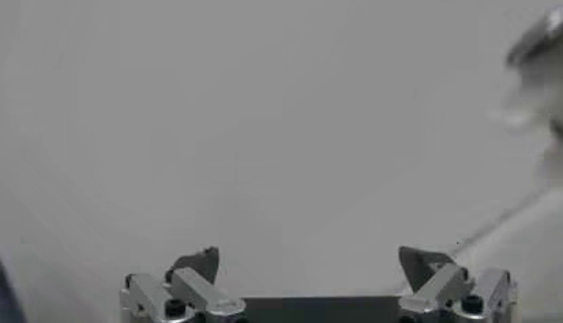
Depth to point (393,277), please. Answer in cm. 69.2 centimetres
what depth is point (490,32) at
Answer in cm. 62.4 centimetres
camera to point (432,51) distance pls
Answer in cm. 64.1 centimetres
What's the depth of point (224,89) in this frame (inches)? 27.5 inches
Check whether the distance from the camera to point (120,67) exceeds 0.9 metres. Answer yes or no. No
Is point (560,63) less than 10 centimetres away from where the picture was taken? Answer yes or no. No
